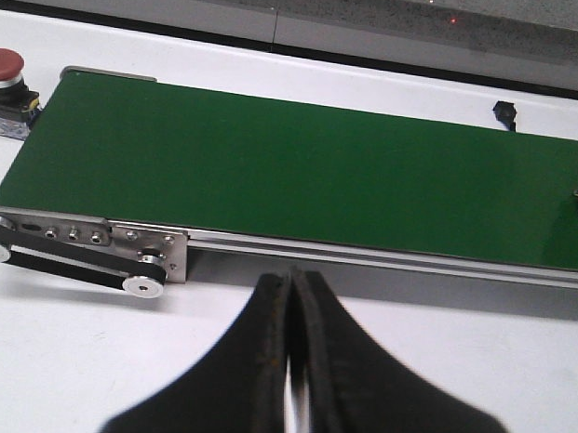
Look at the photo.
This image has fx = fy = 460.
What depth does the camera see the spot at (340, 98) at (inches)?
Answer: 21.1 inches
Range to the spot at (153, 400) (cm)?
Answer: 6.5 centimetres
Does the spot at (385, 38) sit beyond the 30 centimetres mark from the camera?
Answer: Yes
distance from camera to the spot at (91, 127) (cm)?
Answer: 35.1 centimetres
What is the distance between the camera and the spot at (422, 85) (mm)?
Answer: 578 millimetres
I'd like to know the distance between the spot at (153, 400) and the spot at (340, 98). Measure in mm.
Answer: 505 millimetres
